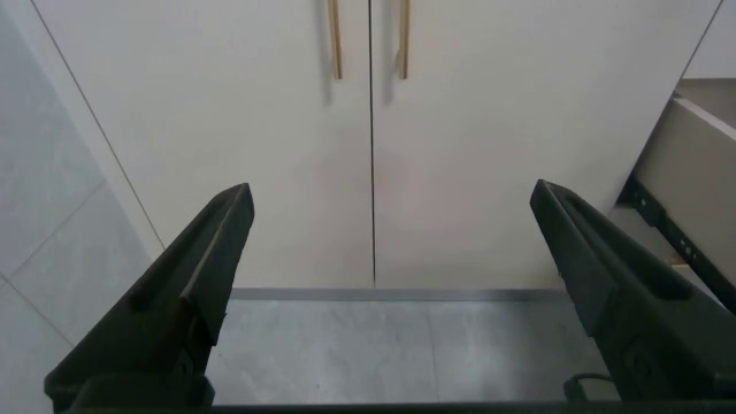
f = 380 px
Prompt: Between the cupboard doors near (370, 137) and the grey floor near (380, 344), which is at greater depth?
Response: The grey floor

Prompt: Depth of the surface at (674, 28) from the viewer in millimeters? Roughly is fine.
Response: 442 millimetres

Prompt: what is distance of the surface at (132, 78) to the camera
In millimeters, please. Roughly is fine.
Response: 501 millimetres

